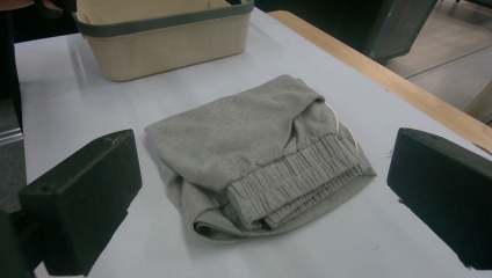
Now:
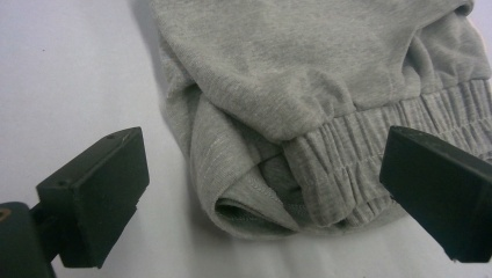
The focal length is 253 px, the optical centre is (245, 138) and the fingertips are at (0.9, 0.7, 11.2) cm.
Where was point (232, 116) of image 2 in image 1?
[198, 185]
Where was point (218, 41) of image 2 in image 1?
[188, 151]
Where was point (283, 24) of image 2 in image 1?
[220, 135]
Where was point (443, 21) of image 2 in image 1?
[309, 109]
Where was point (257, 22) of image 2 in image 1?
[206, 137]
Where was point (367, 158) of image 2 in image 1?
[269, 189]
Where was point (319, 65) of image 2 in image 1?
[245, 149]
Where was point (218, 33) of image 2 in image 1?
[188, 147]
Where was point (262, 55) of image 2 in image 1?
[211, 153]
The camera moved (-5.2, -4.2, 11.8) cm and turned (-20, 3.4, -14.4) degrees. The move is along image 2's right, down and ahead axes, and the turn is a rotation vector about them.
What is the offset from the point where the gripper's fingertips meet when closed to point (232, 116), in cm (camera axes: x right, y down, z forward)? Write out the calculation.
Same point in image 1: (198, 185)
Lens distortion: small
Without the rotation = (198, 185) rotated by (20, -3.4, 14.4) degrees = (183, 81)
Parallax in x = 183 - 232 = -49 px
Pixels from centre = 183 - 245 = -62 px
Depth = (focal length * move right - pixels from centre * move ahead) / parallax = (253 * (-5.2) - (-62) * 11.8) / (-49) = (-1315.6 - (-731.6)) / (-49) = -584 / (-49) = 11.9 cm
Right of the camera = (x - centre x) * depth / focal length = (232 - 245) * 11.9 / 253 = -0.6 cm
Down from the camera = (y - centre y) * depth / focal length = (116 - 138) * 11.9 / 253 = -1.0 cm
Offset = (right, down, depth) - fingertips = (-0.6, -1.0, 11.9) - (0.9, 0.7, 11.2) = (-1.5, -1.7, 0.7) cm
Is that point where the fingertips would close? maybe
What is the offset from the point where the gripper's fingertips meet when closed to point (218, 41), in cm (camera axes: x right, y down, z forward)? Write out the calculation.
Same point in image 1: (188, 151)
Lens distortion: small
Without the rotation = (188, 151) rotated by (20, -3.4, 14.4) degrees = (178, 43)
Parallax in x = 178 - 218 = -40 px
Pixels from centre = 178 - 245 = -67 px
Depth = (focal length * move right - pixels from centre * move ahead) / parallax = (253 * (-5.2) - (-67) * 11.8) / (-40) = (-1315.6 - (-790.6)) / (-40) = -525 / (-40) = 13.1 cm
Right of the camera = (x - centre x) * depth / focal length = (218 - 245) * 13.1 / 253 = -1.4 cm
Down from the camera = (y - centre y) * depth / focal length = (41 - 138) * 13.1 / 253 = -5.0 cm
Offset = (right, down, depth) - fingertips = (-1.4, -5.0, 13.1) - (0.9, 0.7, 11.2) = (-2.3, -5.7, 1.9) cm
Is that point where the fingertips would close? no
